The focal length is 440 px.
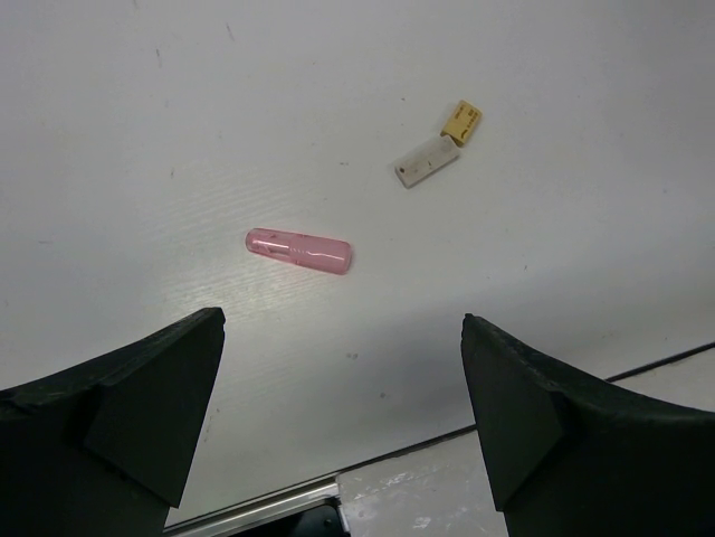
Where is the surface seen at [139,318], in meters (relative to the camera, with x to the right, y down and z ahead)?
(-0.175, 0.037, 0.350)

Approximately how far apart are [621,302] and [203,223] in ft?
1.180

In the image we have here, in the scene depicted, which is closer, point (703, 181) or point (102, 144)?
point (102, 144)

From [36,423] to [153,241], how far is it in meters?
0.319

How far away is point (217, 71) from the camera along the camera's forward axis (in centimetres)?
37.2

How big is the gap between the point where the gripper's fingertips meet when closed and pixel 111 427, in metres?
0.079

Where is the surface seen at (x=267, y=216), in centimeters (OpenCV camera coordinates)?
(-7.4, -4.6, 36.3)

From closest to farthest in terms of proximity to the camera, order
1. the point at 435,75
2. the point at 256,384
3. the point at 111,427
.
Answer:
the point at 111,427
the point at 256,384
the point at 435,75

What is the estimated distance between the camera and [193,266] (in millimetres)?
356

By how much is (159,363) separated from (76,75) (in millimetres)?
374

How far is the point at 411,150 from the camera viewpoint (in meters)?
0.375

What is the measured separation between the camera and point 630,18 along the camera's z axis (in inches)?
15.65

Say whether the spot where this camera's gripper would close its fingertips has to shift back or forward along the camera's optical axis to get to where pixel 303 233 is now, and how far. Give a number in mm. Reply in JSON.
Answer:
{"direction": "forward", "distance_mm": 214}

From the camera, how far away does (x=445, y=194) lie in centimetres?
37.3

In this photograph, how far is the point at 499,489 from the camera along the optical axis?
0.108m

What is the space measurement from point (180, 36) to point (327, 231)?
21.1 cm

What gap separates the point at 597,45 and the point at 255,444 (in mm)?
457

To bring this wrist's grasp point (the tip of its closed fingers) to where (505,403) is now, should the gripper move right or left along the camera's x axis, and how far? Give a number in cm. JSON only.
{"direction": "right", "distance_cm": 4.1}

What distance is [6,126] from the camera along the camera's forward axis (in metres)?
0.358

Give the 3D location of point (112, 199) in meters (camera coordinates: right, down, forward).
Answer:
(-0.201, -0.060, 0.358)

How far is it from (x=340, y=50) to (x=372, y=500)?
376mm

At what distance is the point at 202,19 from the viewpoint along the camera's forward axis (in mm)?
376

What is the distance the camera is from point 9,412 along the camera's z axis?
0.062m

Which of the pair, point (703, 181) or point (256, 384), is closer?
point (256, 384)

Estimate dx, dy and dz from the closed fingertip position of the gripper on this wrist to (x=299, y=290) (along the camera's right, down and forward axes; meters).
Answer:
(-0.041, -0.002, 0.210)

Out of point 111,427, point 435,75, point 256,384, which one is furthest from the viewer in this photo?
point 435,75

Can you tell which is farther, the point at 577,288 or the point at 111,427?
the point at 577,288
